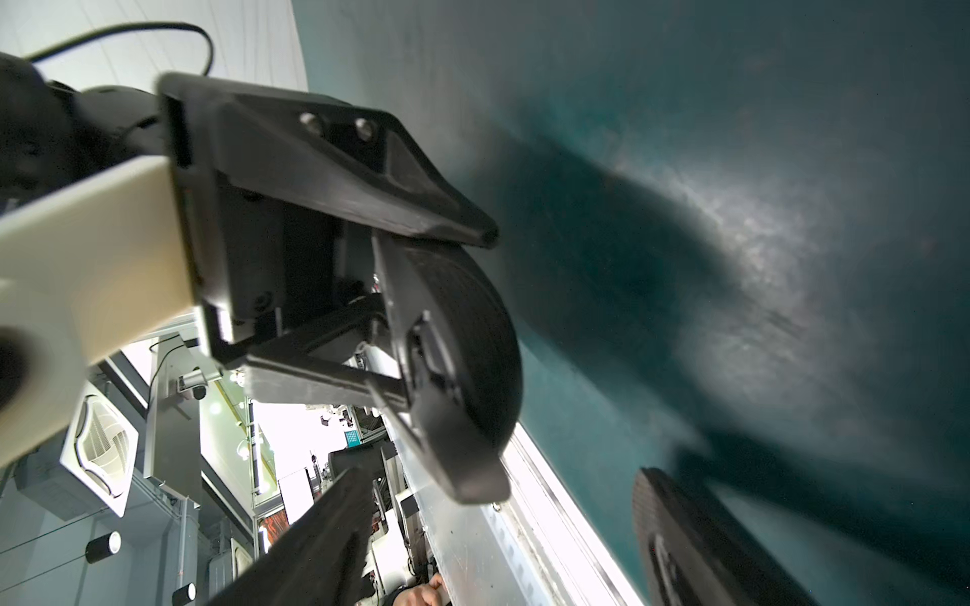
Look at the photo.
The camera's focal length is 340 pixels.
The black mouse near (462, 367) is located 0.041 m from the end effector's fingertips.
